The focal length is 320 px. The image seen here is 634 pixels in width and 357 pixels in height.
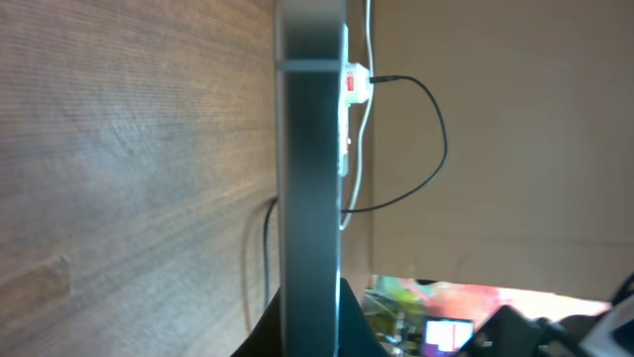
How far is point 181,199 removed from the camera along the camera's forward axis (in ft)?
0.634

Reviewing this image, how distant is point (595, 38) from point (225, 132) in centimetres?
80.7

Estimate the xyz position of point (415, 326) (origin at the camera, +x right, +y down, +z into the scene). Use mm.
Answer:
(666, 1003, 2174)

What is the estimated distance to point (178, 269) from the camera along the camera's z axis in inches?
7.61

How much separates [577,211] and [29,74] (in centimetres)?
93.9

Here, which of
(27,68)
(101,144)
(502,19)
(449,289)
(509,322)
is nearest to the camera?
(27,68)

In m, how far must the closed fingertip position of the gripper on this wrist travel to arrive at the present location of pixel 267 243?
0.212

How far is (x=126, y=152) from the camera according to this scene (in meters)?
0.156

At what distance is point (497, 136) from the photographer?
74.3cm

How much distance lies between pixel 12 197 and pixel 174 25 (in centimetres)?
11.9

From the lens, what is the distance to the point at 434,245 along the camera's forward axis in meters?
0.842

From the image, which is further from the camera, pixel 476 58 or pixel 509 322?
pixel 476 58

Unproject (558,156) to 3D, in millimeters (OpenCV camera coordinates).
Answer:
(543, -52, 717)

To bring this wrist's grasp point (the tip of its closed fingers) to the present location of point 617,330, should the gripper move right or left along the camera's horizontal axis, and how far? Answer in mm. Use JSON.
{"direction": "right", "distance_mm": 212}

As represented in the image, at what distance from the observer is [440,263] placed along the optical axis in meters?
0.849

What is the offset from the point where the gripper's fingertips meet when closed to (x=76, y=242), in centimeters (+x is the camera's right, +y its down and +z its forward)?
(-10.2, -0.7, 4.0)

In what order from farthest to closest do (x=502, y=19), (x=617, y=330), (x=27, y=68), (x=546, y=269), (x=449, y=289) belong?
(x=449, y=289) > (x=546, y=269) > (x=502, y=19) > (x=617, y=330) > (x=27, y=68)

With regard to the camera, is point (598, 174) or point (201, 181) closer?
point (201, 181)

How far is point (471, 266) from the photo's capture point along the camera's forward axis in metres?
0.825

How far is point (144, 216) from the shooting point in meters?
0.167

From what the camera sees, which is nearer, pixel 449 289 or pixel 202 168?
pixel 202 168

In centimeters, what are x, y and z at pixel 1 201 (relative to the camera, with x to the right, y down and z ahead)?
(-11.0, 0.8, 11.1)

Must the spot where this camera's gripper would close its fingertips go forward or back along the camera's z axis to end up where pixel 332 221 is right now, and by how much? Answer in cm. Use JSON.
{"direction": "back", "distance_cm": 4.1}

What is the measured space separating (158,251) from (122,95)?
0.275 feet

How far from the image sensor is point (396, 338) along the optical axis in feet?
7.203
